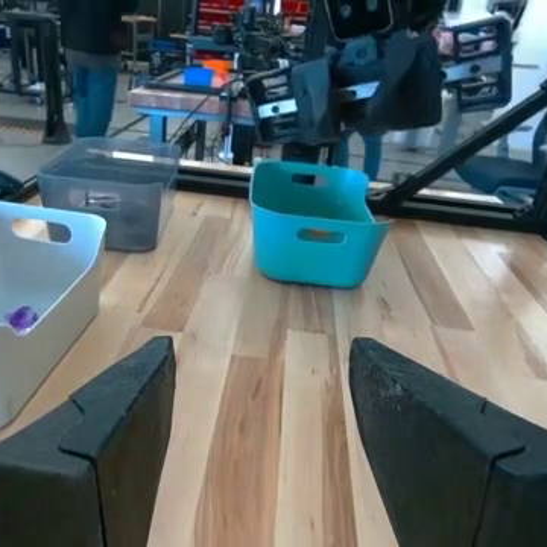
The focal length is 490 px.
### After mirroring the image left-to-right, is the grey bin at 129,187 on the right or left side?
Right.

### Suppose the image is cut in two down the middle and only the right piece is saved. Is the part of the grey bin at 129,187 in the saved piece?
No.

